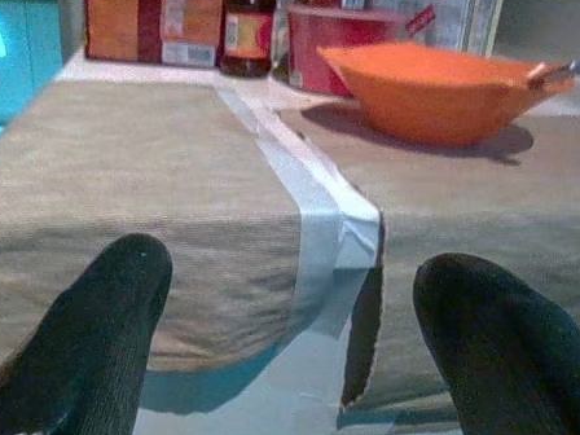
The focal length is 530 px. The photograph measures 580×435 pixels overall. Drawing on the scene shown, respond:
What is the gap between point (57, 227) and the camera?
9.63 inches

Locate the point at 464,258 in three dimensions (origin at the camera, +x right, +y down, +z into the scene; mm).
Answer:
(32, 7, 97)

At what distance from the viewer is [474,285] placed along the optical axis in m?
0.087

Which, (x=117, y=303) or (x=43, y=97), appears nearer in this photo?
(x=117, y=303)

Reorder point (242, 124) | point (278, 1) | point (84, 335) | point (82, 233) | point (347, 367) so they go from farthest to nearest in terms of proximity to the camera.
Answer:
point (278, 1) → point (242, 124) → point (347, 367) → point (82, 233) → point (84, 335)

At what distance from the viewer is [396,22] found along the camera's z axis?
1.778 feet

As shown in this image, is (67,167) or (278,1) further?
(278,1)

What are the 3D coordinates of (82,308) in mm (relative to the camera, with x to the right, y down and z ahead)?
(-29, 13, 72)

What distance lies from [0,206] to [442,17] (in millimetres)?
527

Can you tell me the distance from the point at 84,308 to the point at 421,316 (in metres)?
0.065

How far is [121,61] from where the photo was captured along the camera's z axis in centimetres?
63.0

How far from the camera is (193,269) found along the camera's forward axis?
27.0cm

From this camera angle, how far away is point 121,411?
7.3 cm

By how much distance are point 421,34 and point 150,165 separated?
0.433m

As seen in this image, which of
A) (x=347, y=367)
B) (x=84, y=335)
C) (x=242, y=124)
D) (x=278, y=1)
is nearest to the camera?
(x=84, y=335)

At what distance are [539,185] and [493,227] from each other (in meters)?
0.071

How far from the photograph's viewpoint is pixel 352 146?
39.2 cm

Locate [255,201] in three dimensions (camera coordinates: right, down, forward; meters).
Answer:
(-0.018, -0.009, 0.284)

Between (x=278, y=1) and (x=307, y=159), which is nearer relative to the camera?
(x=307, y=159)

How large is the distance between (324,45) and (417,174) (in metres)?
0.241

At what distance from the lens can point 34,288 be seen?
0.820ft

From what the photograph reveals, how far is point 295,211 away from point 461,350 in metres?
0.193

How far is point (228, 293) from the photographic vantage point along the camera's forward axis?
0.921 ft
